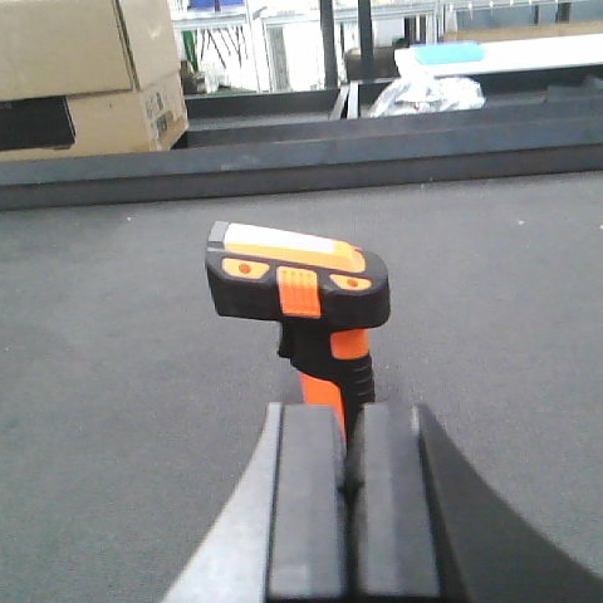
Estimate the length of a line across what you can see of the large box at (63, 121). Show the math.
True span: about 8.6 cm
Edge pixels: (60, 98), (69, 155)
Span in pixels = sqrt((69 - 60)^2 + (155 - 98)^2) = 58 px
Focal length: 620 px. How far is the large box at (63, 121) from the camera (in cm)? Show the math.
Distance = focal length * true span / span in pixels = 620 * 8.6 / 58 = 91.9 cm
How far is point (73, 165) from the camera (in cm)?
94.0
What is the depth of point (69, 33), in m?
0.881
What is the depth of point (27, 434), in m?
0.498
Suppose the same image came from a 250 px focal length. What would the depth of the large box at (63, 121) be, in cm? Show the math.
Distance = focal length * true span / span in pixels = 250 * 8.6 / 58 = 37.1 cm
